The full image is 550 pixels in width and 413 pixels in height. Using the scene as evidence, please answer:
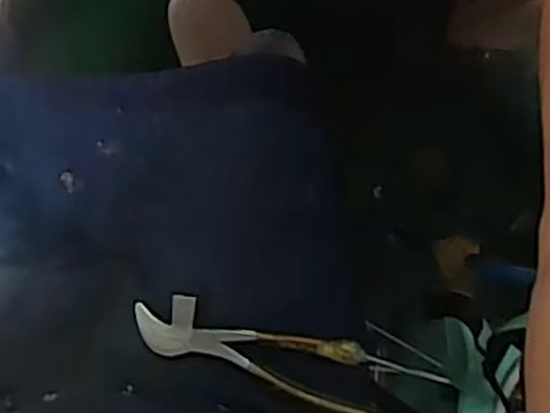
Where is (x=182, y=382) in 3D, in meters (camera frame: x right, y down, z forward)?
(-0.072, 0.127, 0.592)

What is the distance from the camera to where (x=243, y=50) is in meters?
0.700

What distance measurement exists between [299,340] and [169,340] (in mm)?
95

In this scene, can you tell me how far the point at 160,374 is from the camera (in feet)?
1.937

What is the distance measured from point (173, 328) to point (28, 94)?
217 mm

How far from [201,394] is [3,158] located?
0.231 metres

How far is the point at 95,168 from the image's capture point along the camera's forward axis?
0.622m

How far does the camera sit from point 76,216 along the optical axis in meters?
0.605

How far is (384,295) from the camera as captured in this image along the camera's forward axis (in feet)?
4.707

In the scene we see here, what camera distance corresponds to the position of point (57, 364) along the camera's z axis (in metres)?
0.568

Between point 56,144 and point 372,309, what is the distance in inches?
36.35

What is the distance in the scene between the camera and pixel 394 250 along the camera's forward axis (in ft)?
4.679

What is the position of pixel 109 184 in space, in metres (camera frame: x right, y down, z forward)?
(-0.136, -0.018, 0.623)

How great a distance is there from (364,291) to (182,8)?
62.6 centimetres

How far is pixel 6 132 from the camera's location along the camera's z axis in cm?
58.9

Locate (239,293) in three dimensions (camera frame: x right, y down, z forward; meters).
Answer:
(-0.032, 0.068, 0.638)

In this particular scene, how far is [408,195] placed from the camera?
140.7 cm
